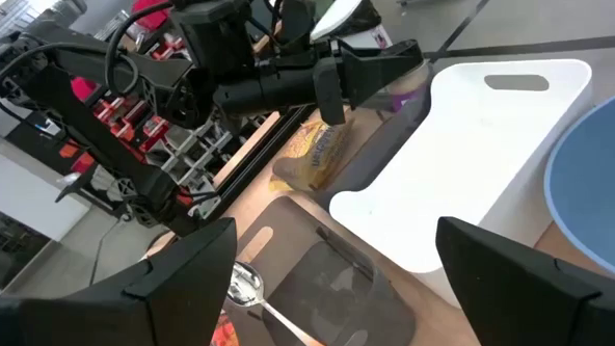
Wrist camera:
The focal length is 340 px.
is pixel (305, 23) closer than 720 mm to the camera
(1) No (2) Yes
2
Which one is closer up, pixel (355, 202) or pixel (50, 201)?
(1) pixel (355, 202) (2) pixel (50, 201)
1
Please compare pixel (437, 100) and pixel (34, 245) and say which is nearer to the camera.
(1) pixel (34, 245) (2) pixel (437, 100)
2
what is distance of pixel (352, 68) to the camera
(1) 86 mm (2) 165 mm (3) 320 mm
3
